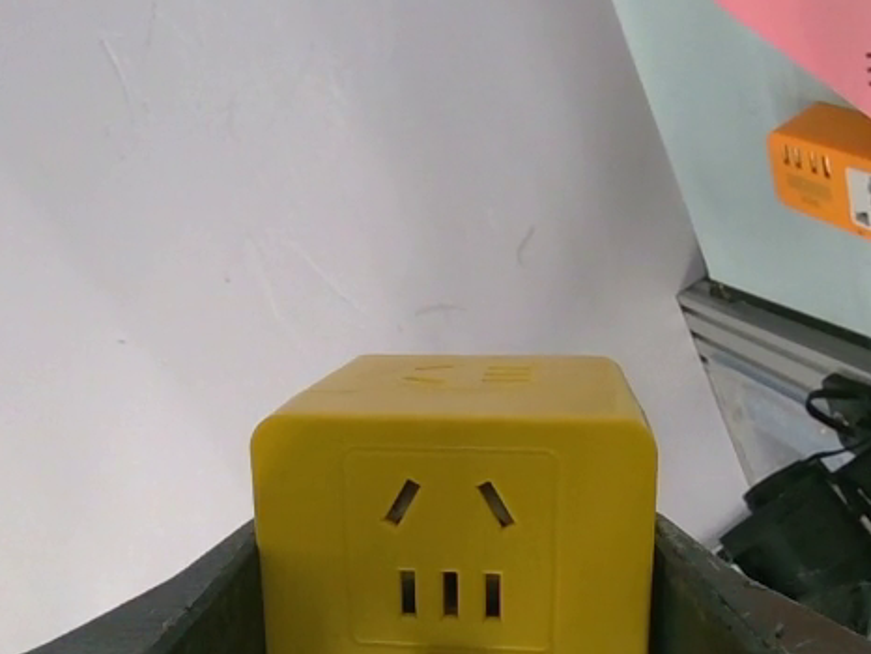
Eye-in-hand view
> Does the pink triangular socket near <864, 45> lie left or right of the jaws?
right
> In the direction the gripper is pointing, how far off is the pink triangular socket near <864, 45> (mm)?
262 mm
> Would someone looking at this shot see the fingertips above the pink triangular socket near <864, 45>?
no
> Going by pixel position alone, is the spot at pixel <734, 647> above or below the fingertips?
below
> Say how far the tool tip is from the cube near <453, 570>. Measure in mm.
30 mm
